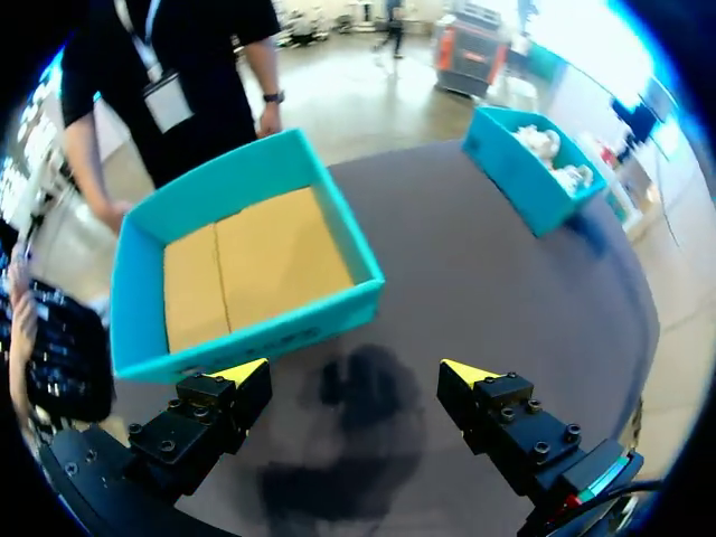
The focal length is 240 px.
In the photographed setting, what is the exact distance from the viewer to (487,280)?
0.371m

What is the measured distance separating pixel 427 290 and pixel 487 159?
0.374 metres

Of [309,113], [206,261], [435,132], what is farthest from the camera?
[309,113]

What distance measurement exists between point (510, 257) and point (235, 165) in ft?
1.731

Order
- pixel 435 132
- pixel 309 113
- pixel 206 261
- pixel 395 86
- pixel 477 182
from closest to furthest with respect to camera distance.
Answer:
pixel 206 261 → pixel 477 182 → pixel 435 132 → pixel 309 113 → pixel 395 86

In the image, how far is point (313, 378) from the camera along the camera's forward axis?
12.21 inches

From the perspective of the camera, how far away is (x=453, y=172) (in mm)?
479

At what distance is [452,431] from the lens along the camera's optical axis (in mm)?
273

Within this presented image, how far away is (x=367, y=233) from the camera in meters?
0.408

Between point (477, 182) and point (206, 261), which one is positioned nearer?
point (206, 261)

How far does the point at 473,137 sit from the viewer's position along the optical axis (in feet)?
1.492

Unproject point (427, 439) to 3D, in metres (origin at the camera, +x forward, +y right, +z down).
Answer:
(0.271, 0.105, 0.239)

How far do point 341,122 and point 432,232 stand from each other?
6.582ft

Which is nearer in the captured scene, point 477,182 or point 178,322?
point 178,322

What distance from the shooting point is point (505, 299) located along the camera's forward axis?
35.6cm

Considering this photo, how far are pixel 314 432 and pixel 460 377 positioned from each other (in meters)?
0.281

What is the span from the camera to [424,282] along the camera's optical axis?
370 mm

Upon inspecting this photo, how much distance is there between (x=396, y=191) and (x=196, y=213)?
39.8cm

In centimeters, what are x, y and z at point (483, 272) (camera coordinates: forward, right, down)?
(37.8, 22.8, -0.3)

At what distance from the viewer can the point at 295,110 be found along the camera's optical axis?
2029 mm

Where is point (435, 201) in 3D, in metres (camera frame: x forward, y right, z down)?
(0.440, 0.160, -0.145)

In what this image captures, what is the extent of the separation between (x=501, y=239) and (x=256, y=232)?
473mm
